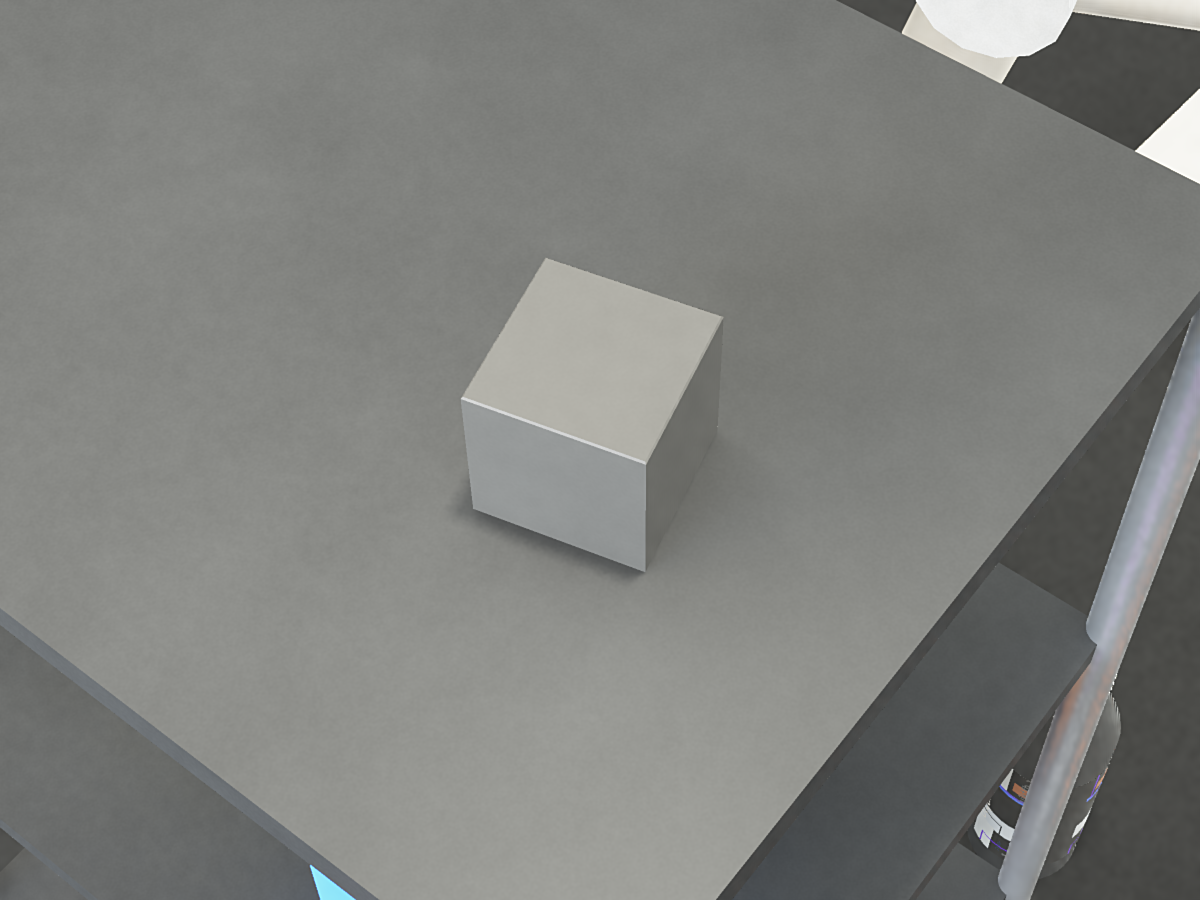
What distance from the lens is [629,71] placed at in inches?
19.01

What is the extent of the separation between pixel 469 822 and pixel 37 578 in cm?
10.1

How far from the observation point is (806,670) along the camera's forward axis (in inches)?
15.38

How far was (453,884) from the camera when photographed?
0.367 metres

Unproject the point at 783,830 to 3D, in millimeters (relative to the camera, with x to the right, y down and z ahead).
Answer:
(34, 70, 381)

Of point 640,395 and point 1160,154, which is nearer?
point 640,395

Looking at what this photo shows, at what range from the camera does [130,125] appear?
1.559 feet

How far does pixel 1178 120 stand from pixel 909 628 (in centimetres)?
77.4

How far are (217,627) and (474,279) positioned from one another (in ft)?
0.321

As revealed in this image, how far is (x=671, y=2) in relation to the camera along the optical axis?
1.628 feet

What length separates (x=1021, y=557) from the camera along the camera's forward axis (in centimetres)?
104.8

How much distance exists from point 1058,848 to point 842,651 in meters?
0.571

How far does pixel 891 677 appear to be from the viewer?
390 mm

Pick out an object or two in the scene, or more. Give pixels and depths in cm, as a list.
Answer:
- block (593, 412): 38.0 cm

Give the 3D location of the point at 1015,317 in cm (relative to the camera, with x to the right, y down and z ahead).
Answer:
(8.8, -2.8, 43.9)

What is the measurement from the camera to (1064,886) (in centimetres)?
94.6

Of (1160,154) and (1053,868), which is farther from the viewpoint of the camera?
(1160,154)

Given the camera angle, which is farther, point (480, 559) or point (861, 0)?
point (861, 0)
